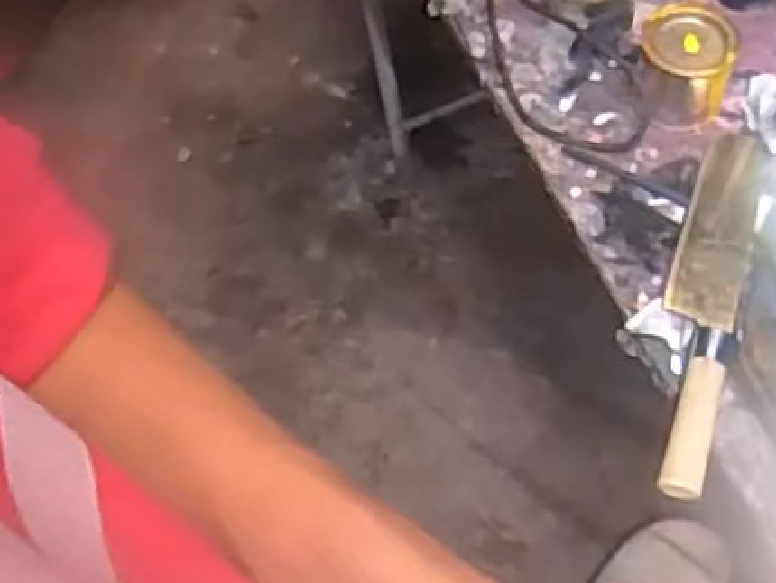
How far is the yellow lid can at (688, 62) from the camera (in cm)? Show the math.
Edge pixels: (686, 0), (686, 126)
Physical size ≈ 10.2 cm
Apparent size = 126 − 0 = 126 px
Focal length ≈ 1050 px
Distance = focal length × physical size / apparent size = 1050 × 10.2 / 126 = 85.0 cm
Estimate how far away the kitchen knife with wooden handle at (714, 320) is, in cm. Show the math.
Edge pixels: (739, 130), (661, 493)
Physical size ≈ 26.8 cm
Apparent size = √((739 − 661)² + (493 − 130)²) = 371 px
Distance = focal length × physical size / apparent size = 1050 × 26.8 / 371 = 75.8 cm
